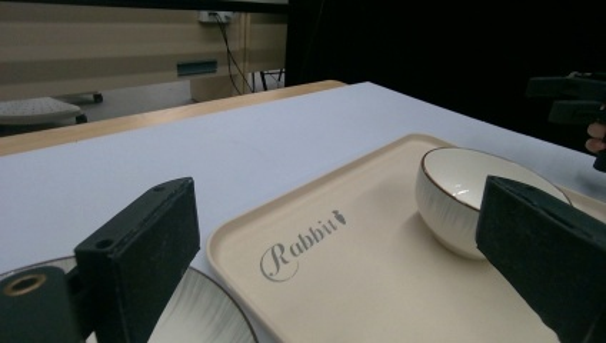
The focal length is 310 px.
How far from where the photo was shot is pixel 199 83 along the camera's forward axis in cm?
192.7

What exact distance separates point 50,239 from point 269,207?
6.54 inches

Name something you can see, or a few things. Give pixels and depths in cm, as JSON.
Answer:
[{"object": "plate", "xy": [193, 319], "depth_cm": 17.8}]

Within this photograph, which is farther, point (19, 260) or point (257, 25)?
point (257, 25)

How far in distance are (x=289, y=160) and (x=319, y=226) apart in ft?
0.40

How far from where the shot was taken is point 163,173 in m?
0.32

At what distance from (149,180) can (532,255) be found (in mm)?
310

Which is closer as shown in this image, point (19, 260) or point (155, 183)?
point (19, 260)

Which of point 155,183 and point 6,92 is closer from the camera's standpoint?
point 155,183

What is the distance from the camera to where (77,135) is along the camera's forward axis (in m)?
0.39

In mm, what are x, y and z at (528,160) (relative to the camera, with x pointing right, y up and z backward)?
(335, 16, -459)

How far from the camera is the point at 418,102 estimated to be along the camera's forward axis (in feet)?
2.13

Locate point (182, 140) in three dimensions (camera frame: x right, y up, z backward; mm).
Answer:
(-149, 38, -382)

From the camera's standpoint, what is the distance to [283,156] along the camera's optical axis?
0.38 metres

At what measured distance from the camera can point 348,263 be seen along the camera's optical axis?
0.796 feet

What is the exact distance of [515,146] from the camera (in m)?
0.50

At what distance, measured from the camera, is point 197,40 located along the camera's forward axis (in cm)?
140.5

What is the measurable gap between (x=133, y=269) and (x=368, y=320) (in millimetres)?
177
